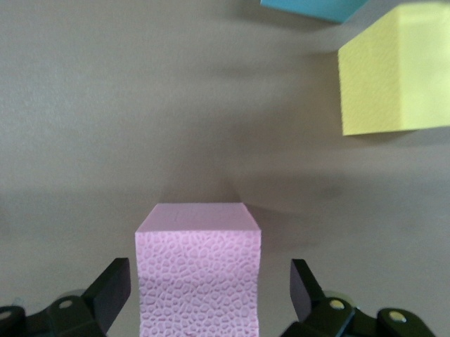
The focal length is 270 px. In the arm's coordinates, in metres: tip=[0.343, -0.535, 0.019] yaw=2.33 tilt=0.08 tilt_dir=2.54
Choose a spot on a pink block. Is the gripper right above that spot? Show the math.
Pink block: at (197, 271)
Where the gripper would land: (210, 274)
Offset right in the image: about -0.005 m
Offset up in the image: about 0.019 m
Image right, in the arm's axes = (cos(yaw), sin(yaw)) = (cos(2.33), sin(2.33)) = (-0.688, 0.725)
Image up, in the arm's axes = (-sin(yaw), cos(yaw)) = (-0.725, -0.688)
Move = offset right * image right + offset up * image up = -0.005 * (-0.688, 0.725) + 0.019 * (-0.725, -0.688) = (-0.010, -0.017) m
Goal = tip + move = (0.343, -0.535) + (-0.010, -0.017) = (0.333, -0.552) m
Distance to move = sqrt((-0.010)^2 + (-0.017)^2) = 0.01972 m
Lined up (within 0.02 m)? 0.01972 < 0.02, so yes
